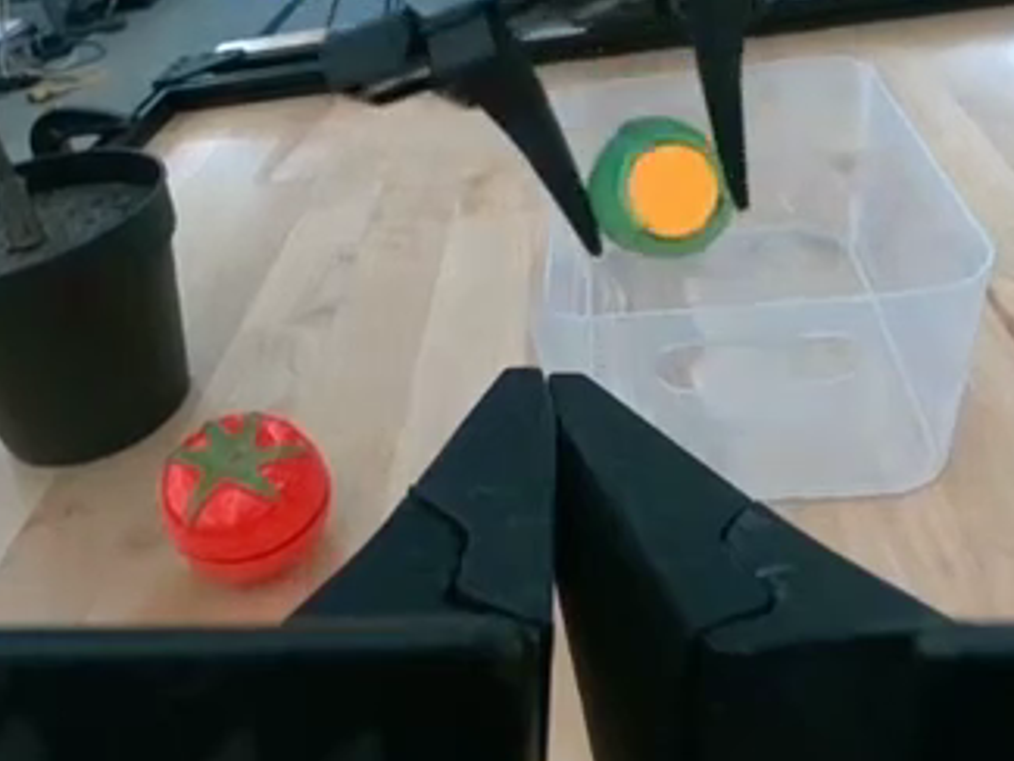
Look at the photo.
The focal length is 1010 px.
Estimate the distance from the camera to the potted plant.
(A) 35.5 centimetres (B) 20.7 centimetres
(A) 35.5 centimetres
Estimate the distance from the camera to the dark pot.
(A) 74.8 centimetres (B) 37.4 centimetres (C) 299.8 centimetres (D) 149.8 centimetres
(B) 37.4 centimetres
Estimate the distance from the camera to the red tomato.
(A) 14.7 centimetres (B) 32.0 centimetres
(B) 32.0 centimetres
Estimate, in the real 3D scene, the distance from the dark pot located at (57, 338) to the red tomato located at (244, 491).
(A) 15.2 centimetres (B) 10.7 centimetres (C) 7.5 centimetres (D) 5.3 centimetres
(B) 10.7 centimetres
